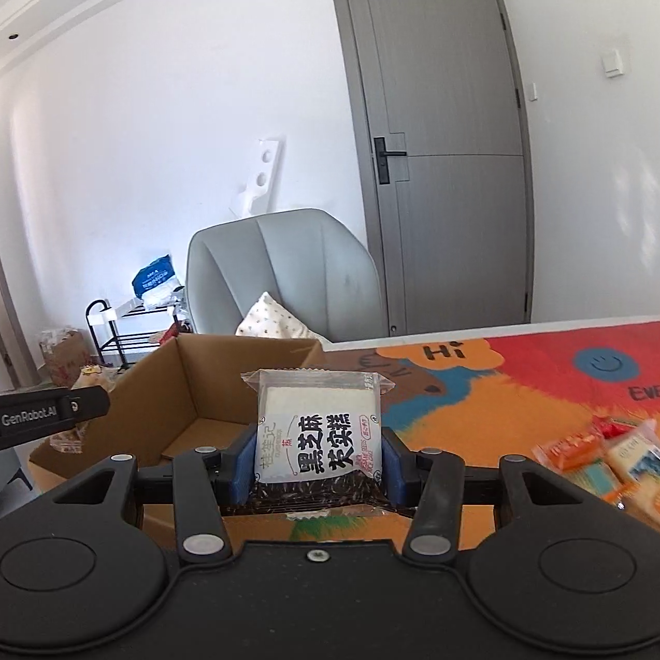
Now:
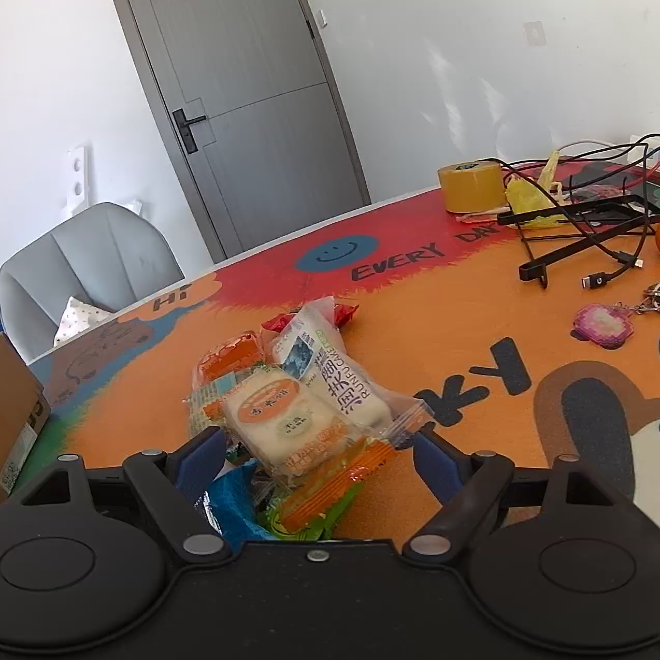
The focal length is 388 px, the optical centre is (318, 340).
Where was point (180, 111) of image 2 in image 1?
[382, 139]
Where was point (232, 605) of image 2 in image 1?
on the gripper
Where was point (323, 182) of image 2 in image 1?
[496, 252]
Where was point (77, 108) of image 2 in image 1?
[278, 101]
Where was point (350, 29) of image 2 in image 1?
[562, 114]
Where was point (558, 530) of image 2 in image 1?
on the gripper
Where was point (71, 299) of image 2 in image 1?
[265, 295]
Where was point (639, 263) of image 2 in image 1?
out of view
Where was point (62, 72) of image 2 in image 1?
[270, 60]
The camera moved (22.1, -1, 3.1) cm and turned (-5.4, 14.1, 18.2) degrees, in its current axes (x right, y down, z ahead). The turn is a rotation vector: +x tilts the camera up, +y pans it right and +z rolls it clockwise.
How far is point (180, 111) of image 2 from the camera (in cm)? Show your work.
Same point in image 1: (382, 139)
Lens distortion: too large to triangulate
Estimated depth ≈ 149.6 cm
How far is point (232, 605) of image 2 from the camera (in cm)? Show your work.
Same point in image 1: it moves with the camera, so can't triangulate
Estimated depth ≈ 4.3 cm
